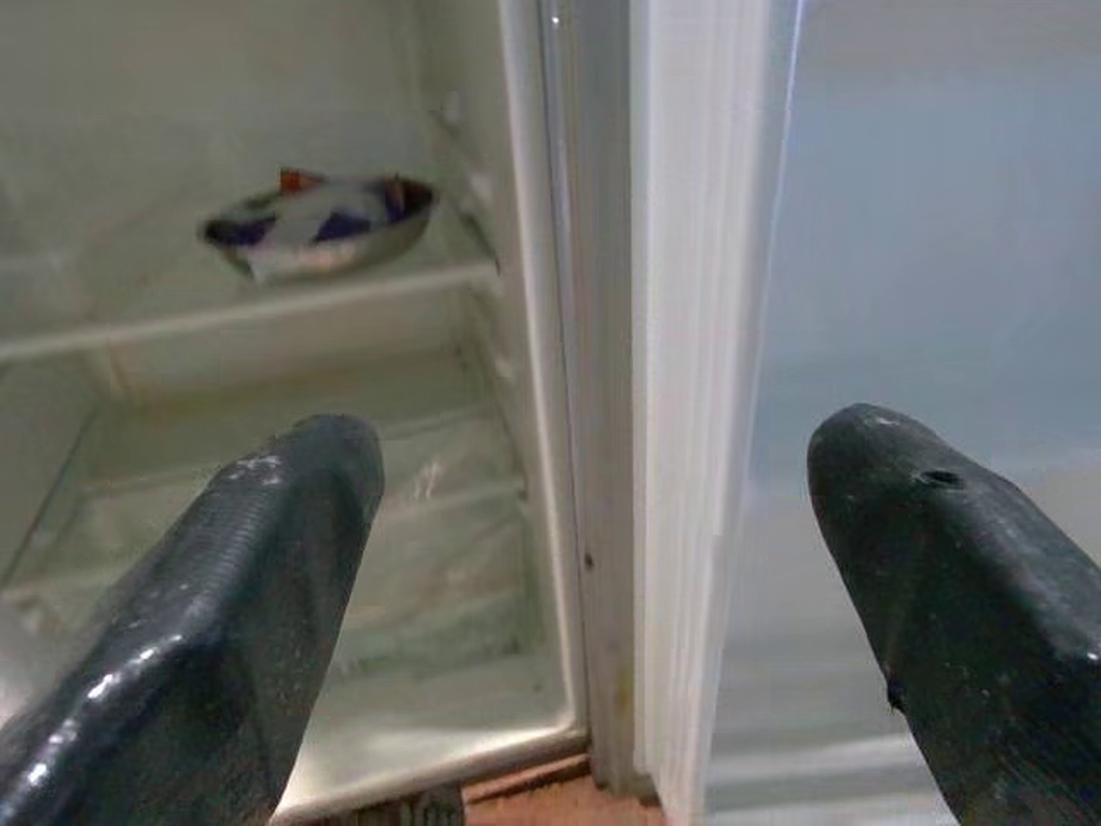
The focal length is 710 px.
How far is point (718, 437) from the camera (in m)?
0.276
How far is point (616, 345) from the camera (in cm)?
35.7
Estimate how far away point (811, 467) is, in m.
0.103
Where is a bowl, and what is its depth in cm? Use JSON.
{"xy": [319, 219], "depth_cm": 45.6}
